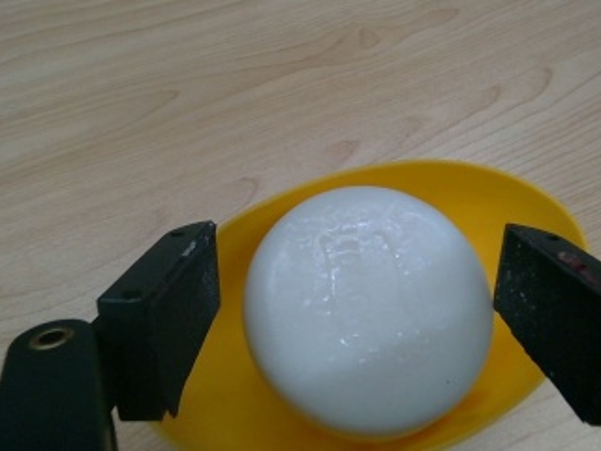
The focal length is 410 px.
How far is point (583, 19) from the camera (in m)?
0.233
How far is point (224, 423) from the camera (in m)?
0.099
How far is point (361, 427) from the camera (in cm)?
9.0
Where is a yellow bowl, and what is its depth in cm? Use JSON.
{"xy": [235, 416], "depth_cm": 10.6}
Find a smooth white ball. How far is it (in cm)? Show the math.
Pixel: (369, 299)
Edges: (279, 222), (458, 401)
Span in the image = √((458 - 279)² + (401 - 222)²) = 253 px
True span ≈ 6.1 cm
Depth = focal length · true span / span in the image = 410 · 6.1 / 253 = 9.9 cm
